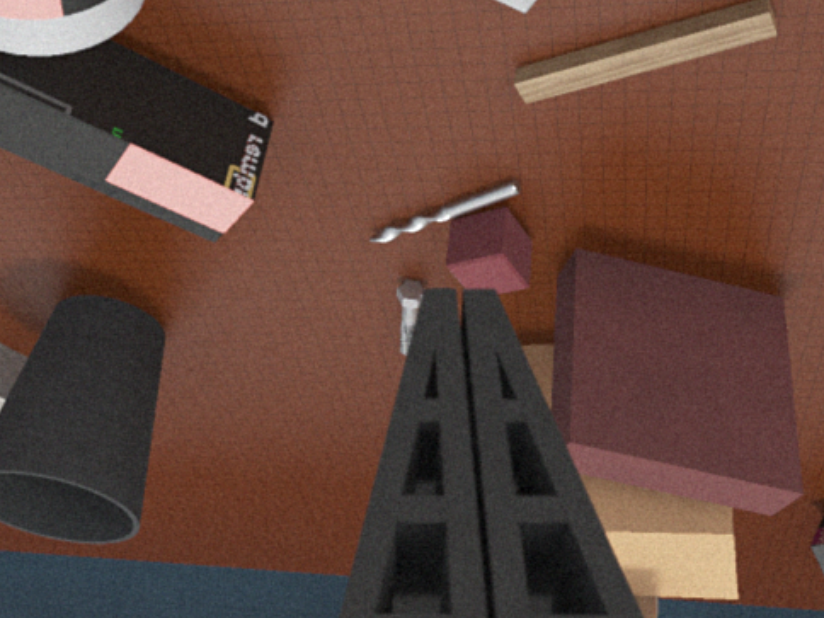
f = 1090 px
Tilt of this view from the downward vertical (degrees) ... 58°
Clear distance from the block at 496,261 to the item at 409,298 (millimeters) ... 36 millimetres
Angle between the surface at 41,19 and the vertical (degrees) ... 72°
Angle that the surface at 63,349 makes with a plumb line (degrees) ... 7°
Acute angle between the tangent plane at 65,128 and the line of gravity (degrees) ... 90°
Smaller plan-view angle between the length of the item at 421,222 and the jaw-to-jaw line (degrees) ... 39°
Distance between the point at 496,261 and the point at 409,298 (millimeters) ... 72 millimetres
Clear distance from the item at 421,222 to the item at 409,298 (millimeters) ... 34 millimetres
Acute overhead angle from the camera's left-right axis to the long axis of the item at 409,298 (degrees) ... 88°
